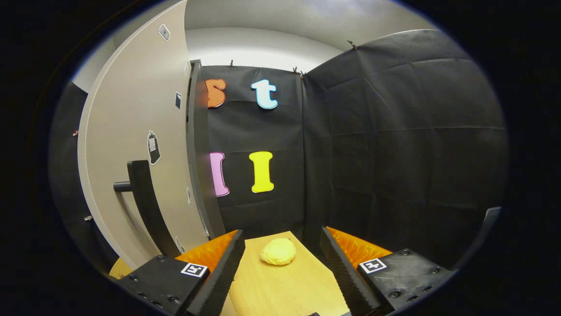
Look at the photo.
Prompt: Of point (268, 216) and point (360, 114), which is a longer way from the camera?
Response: point (268, 216)

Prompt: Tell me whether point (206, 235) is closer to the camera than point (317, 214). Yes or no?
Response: yes

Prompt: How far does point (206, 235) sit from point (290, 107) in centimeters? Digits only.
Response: 118.9

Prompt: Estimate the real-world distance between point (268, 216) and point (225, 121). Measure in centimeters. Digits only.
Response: 86.4

